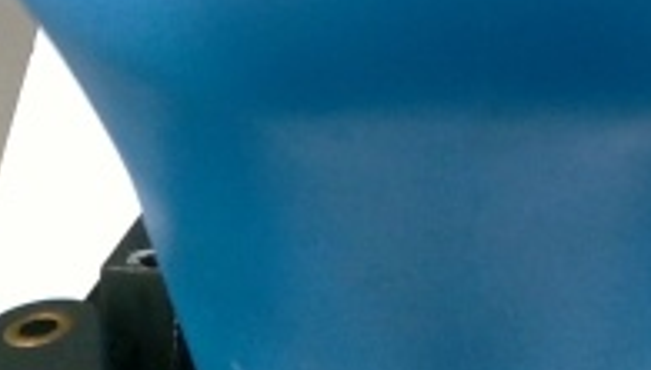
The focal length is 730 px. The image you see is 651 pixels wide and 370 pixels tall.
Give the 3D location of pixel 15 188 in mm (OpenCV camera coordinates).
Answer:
(-103, 1, 249)

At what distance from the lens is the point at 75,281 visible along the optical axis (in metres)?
0.217

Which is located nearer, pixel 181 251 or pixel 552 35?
pixel 552 35

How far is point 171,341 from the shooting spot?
0.079 meters

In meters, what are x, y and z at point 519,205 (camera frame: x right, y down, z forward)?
(0.012, 0.001, 0.044)

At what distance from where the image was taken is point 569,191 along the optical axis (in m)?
0.043

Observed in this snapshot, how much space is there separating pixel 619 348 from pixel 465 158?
2.4cm

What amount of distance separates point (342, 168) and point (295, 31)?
1.0 cm

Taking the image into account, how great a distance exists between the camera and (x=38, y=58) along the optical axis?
0.304 meters

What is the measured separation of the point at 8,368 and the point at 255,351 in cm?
2.2

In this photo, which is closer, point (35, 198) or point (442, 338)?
point (442, 338)

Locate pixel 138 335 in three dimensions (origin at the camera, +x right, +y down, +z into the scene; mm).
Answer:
(-20, 16, 79)

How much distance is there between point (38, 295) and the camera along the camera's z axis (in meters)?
0.215

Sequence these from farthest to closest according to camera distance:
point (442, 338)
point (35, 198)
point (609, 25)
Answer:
point (35, 198)
point (442, 338)
point (609, 25)

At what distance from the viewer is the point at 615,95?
0.123 feet

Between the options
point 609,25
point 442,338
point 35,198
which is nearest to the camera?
point 609,25

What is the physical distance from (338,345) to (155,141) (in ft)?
0.073

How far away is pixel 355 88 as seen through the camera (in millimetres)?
39

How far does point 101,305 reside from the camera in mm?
80

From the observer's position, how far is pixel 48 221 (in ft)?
0.775

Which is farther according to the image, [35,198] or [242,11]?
[35,198]
